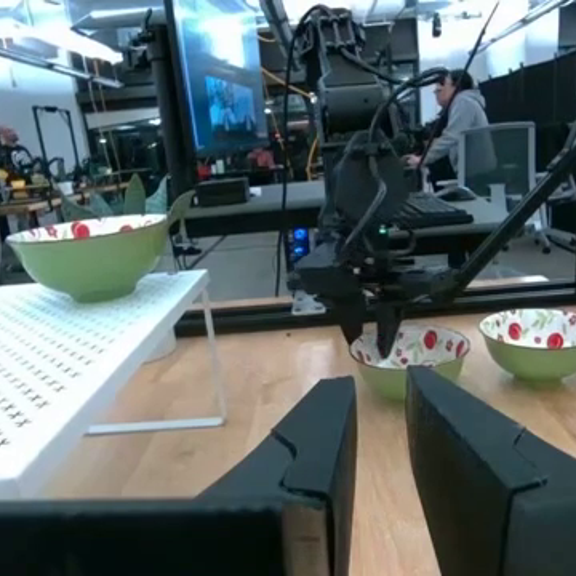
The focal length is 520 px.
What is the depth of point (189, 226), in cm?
118.5
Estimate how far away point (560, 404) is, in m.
0.480
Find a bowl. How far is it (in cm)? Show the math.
Location: (432, 346)
Edge pixels: (359, 371), (467, 351)
Apparent span = √((467 − 359)² + (371 − 351)²) = 110 px
Real span ≈ 11.4 cm
Depth = focal length × real span / apparent span = 520 × 11.4 / 110 = 53.9 cm
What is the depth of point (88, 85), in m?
4.433
